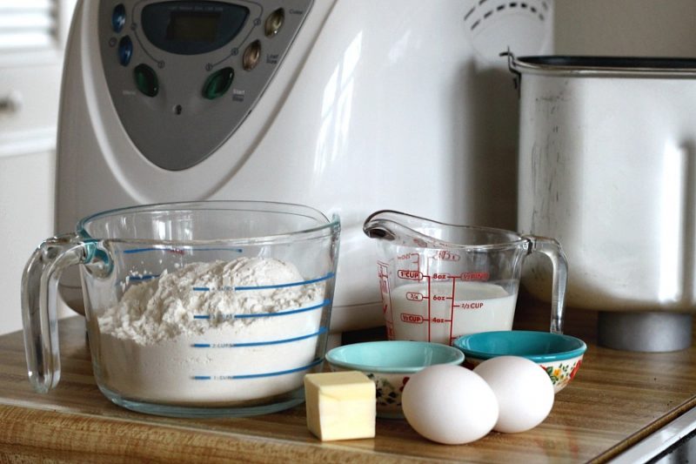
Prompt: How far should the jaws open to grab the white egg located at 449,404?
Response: Roughly 4.6 centimetres.

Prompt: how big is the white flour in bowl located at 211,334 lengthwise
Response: Roughly 14.2 centimetres.

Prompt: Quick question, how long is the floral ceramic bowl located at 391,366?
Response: Roughly 8.3 centimetres.

